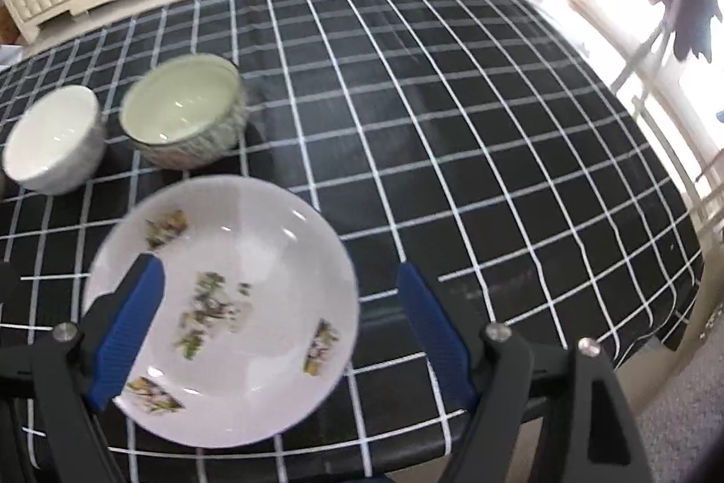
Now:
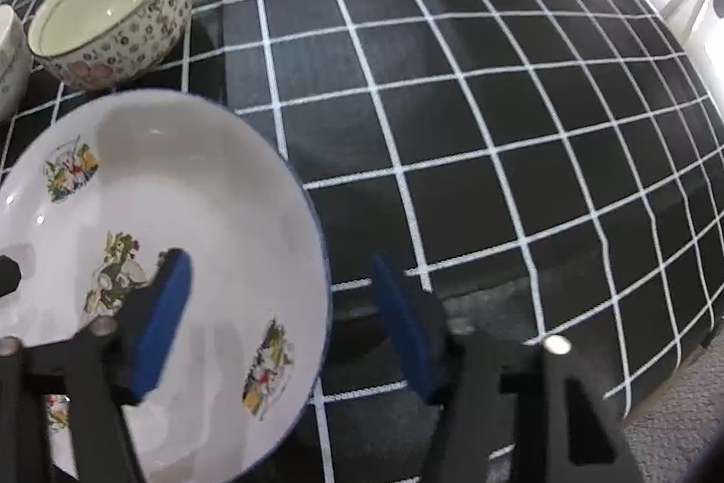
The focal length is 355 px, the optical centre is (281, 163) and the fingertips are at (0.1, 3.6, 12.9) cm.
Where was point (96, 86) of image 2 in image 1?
[180, 167]
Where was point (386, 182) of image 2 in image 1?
[387, 235]
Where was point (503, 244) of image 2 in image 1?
[463, 270]
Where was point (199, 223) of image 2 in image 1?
[270, 264]
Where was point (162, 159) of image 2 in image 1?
[239, 222]
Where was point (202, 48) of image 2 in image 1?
[254, 141]
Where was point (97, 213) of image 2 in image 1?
[188, 258]
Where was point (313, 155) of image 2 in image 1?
[339, 218]
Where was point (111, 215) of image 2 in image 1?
[200, 259]
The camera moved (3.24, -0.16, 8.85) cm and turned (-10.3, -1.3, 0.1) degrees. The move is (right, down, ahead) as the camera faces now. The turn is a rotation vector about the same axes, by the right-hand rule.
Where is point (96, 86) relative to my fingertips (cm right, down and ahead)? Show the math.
In image 1: (180, 167)
Lens distortion: too large to triangulate
Estimated depth ≈ 17.4 cm
Right of the camera ≈ -10.2 cm
Down from the camera ≈ -4.3 cm
From the fingertips = (right, down, depth) - fingertips = (-10.2, -4.3, 17.4) - (0.1, 3.6, 12.9) = (-10.3, -7.9, 4.5) cm
Between the fingers? no
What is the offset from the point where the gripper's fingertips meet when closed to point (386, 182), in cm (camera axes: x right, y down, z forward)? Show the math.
In image 1: (387, 235)
Lens distortion: too large to triangulate
Estimated depth ≈ 15.4 cm
Right of the camera = (x - centre x) × depth / focal length = (386 - 281) × 15.4 / 355 = 4.6 cm
Down from the camera = (y - centre y) × depth / focal length = (182 - 163) × 15.4 / 355 = 0.8 cm
From the fingertips = (right, down, depth) - fingertips = (4.6, 0.8, 15.4) - (0.1, 3.6, 12.9) = (4.5, -2.8, 2.5) cm
Between the fingers? no
